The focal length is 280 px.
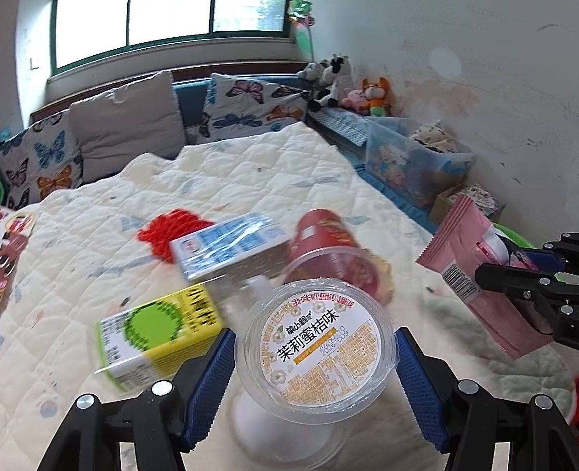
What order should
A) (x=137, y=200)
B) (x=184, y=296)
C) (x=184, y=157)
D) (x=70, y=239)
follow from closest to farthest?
(x=184, y=296), (x=70, y=239), (x=137, y=200), (x=184, y=157)

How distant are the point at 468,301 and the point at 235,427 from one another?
0.193m

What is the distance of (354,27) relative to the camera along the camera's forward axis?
135.7 cm

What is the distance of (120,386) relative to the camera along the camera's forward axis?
0.534 feet

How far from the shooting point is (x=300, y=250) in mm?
225

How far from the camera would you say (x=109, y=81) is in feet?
5.106

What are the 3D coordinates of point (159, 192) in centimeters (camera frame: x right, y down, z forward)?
(-21.2, -7.4, 42.5)

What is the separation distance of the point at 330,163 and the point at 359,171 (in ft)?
2.542

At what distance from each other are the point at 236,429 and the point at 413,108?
1443 millimetres

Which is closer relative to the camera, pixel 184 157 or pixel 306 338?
pixel 306 338

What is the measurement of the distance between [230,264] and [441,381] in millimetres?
201

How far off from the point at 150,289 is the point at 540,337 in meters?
0.345

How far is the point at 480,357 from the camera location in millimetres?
211

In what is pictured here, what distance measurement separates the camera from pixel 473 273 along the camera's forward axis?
156 mm

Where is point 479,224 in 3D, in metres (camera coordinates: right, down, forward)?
(0.117, -0.009, 0.148)

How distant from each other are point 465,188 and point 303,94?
41.79 inches

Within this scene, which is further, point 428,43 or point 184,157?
point 428,43

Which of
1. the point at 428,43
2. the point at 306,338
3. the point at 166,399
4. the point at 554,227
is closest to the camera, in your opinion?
the point at 166,399

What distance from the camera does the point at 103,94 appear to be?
3.649 feet

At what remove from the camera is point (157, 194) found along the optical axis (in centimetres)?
41.8

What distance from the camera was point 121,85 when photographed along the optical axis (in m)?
1.475

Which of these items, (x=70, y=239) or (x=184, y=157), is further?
(x=184, y=157)

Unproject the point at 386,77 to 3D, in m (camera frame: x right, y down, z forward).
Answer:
(0.500, -0.868, 1.292)
